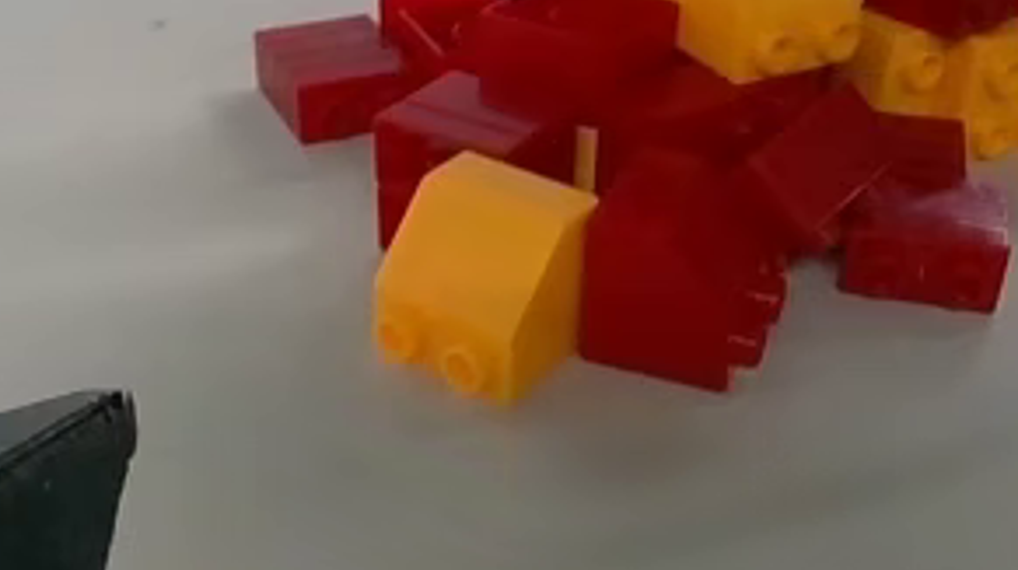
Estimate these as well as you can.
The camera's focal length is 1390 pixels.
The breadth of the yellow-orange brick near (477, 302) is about 3.6 centimeters.
